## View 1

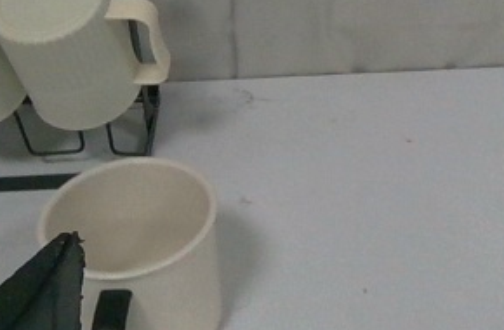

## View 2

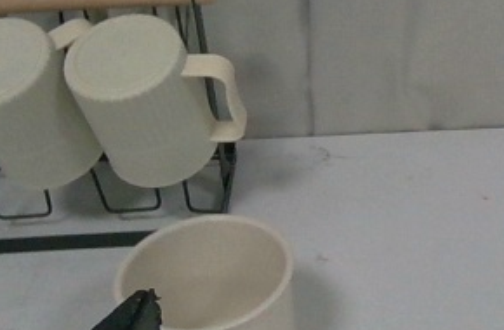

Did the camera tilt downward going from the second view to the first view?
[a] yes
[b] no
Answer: [a]
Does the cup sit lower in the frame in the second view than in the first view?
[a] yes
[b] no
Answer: [a]
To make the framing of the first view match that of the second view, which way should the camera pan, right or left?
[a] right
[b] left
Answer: [b]
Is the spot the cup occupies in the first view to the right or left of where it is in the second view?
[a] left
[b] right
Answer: [a]
